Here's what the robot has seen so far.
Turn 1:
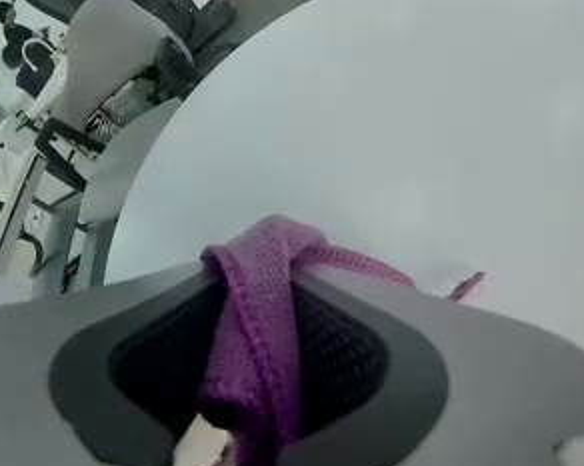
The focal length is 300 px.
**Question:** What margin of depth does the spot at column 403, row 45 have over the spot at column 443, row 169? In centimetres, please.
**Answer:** 3.3 centimeters

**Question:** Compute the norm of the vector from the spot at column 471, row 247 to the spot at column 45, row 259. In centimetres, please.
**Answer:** 173.5 centimeters

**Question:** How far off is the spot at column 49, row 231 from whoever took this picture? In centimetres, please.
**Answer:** 139.0 centimeters

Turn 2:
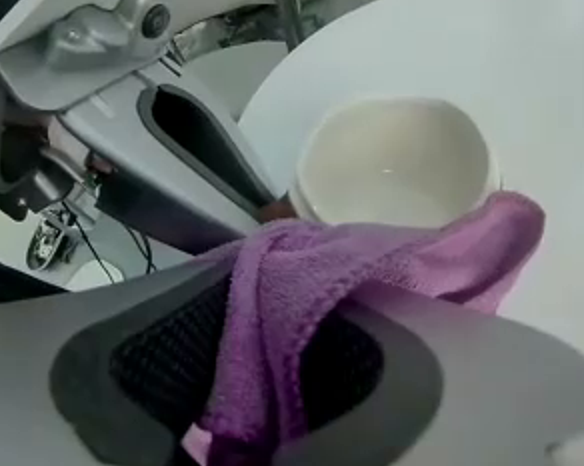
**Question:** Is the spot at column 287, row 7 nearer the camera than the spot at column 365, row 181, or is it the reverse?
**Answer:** The spot at column 365, row 181

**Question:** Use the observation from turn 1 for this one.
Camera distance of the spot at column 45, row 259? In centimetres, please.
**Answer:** 129.8 centimeters

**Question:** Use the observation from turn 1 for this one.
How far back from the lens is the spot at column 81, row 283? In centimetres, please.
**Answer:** 137.1 centimeters

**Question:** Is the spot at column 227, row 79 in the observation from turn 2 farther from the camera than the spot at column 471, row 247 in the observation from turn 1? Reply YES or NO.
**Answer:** YES

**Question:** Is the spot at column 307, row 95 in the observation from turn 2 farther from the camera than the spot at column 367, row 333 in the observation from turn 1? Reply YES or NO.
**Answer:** YES

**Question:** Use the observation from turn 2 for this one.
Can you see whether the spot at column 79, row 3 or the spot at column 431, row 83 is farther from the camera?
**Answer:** The spot at column 431, row 83

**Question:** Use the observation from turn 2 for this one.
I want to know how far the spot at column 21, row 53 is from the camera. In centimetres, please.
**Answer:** 6.5 centimeters

